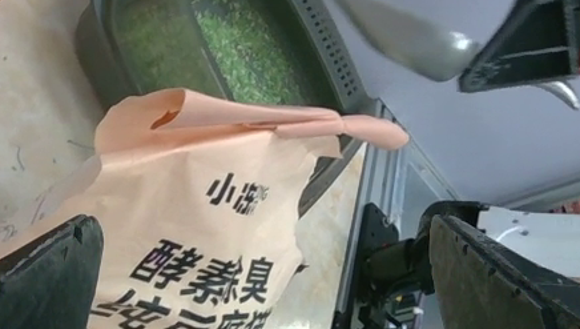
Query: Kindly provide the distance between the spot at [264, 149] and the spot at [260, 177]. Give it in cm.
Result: 1.3
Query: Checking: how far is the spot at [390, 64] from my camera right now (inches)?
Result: 34.7
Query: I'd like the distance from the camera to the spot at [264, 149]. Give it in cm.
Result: 22.7
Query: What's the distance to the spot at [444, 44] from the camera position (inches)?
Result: 17.5
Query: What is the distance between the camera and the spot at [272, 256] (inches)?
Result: 10.9
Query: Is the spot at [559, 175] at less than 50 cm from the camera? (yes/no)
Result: no
